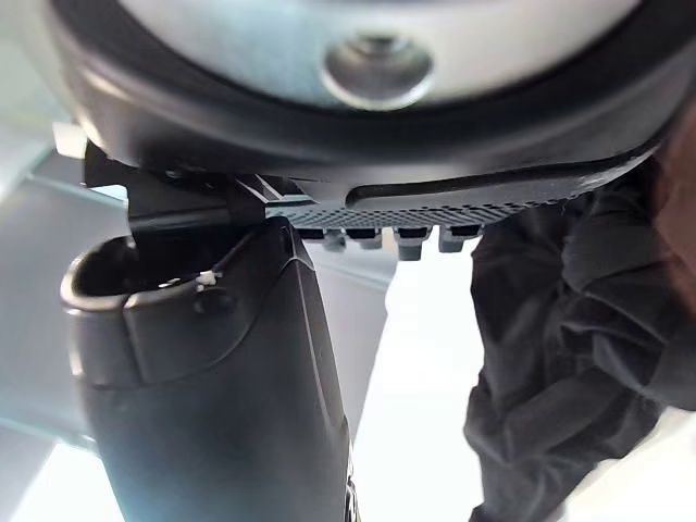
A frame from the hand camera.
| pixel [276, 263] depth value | 6.8 cm |
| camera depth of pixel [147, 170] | 6.3 cm |
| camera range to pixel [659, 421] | 13.2 cm |
